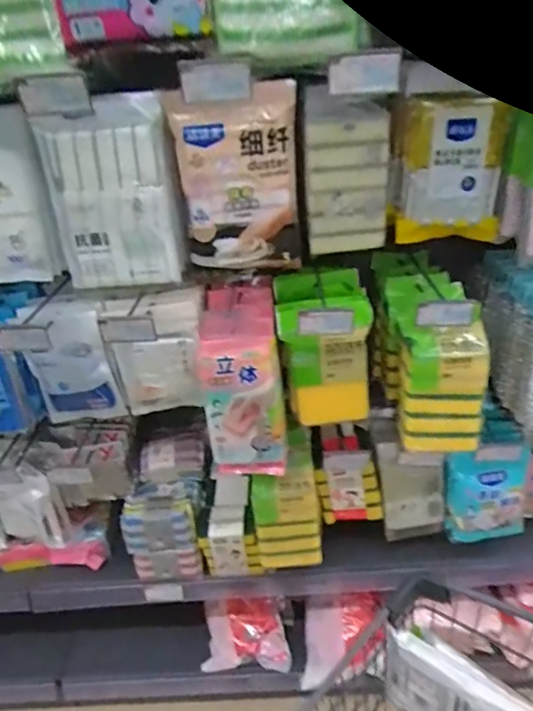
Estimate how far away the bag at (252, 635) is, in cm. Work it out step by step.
Edges: (201, 664), (292, 664)
Actual size ≈ 19.9 cm
Size in the image = 292 - 201 = 91 px
Focal length ≈ 520 px
Distance from the camera = focal length × actual size / size in the image = 520 × 19.9 / 91 = 113.7 cm
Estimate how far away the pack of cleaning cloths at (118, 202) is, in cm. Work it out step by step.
Edges: (95, 97), (144, 285)
Actual size ≈ 27.6 cm
Size in the image = √((144 - 95)² + (285 - 97)²) = 194 px
Distance from the camera = focal length × actual size / size in the image = 520 × 27.6 / 194 = 74.0 cm
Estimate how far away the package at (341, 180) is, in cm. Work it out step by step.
Edges: (325, 84), (325, 254)
Actual size ≈ 24.1 cm
Size in the image = 254 - 84 = 170 px
Distance from the camera = focal length × actual size / size in the image = 520 × 24.1 / 170 = 73.7 cm
